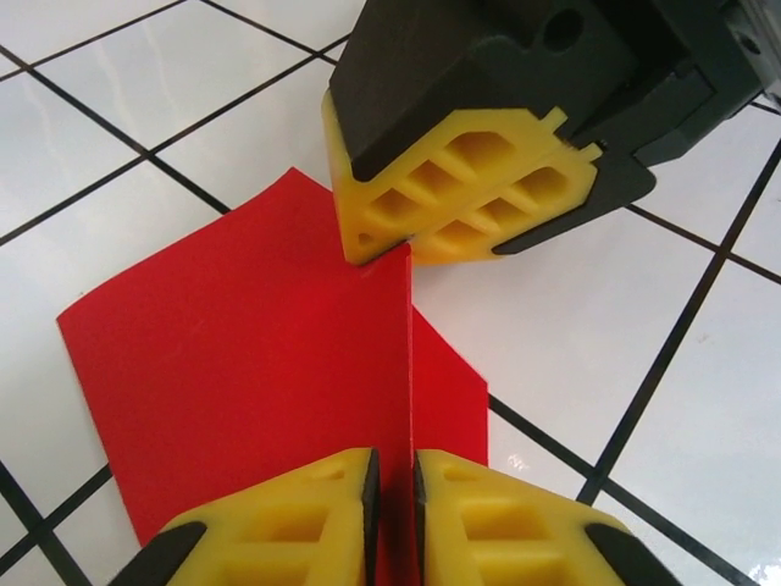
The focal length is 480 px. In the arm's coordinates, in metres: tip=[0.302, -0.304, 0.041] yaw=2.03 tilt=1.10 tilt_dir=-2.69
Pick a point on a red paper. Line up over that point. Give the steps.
Red paper: pixel (245, 354)
Going straight down, the gripper lands at: (392, 511)
Gap right in the image ~ -0.044 m
Gap up in the image ~ 0.043 m
Image right, in the arm's axes = (cos(yaw), sin(yaw)) = (cos(2.03), sin(2.03)) = (-0.443, 0.896)
Image up, in the arm's axes = (-sin(yaw), cos(yaw)) = (-0.896, -0.443)
Move = gap right * image right + gap up * image up = -0.044 * (-0.443, 0.896) + 0.043 * (-0.896, -0.443) = (-0.019, -0.058) m
Goal = tip + move = (0.302, -0.304) + (-0.019, -0.058) = (0.283, -0.362) m
Length of the move = sqrt((-0.019)**2 + (-0.058)**2) = 0.061 m
Lined up to begin with (within 0.02 m)? 0.061 >= 0.02, so no
